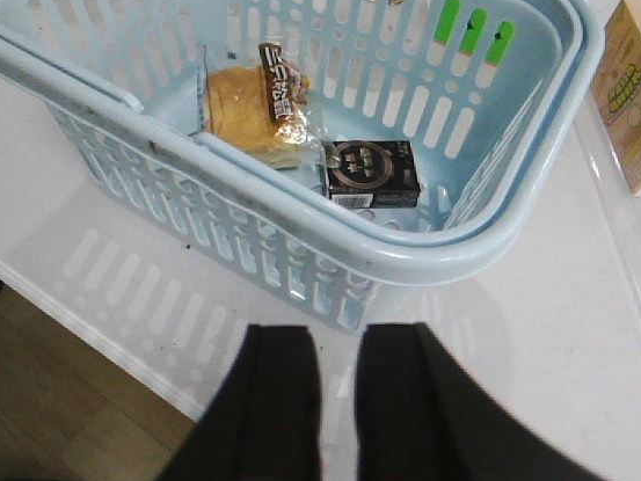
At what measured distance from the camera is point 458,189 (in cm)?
45.4

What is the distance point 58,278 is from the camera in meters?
0.411

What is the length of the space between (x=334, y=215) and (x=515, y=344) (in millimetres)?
236

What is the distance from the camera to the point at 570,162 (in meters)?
0.500

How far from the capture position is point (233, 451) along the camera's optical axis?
0.258 ft

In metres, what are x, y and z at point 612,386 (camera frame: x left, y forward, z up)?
(-0.202, 0.402, -0.101)

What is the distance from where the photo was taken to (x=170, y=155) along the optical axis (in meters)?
0.250

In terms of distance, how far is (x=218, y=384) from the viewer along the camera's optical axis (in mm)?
384

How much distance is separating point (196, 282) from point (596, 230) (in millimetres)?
321

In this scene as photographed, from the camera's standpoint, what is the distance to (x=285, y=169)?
1.517 ft

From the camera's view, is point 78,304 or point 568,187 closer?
point 78,304

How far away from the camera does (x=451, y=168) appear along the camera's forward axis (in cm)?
45.7

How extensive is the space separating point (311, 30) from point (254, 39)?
0.063m

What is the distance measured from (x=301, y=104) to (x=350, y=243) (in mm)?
212

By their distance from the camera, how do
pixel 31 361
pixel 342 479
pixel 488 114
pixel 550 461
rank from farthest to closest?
pixel 31 361 > pixel 488 114 > pixel 342 479 > pixel 550 461

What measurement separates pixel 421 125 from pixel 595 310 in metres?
0.190

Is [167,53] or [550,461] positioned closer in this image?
[550,461]

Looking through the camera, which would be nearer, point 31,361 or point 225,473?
point 225,473

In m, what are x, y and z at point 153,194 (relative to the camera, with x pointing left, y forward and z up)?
(0.109, 0.373, 0.030)

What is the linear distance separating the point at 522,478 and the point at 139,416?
3.884ft

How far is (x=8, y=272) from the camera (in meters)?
0.410

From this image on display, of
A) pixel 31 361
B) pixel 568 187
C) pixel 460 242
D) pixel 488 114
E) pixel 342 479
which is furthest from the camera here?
pixel 31 361

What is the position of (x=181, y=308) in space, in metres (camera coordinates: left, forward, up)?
(0.098, 0.406, -0.048)
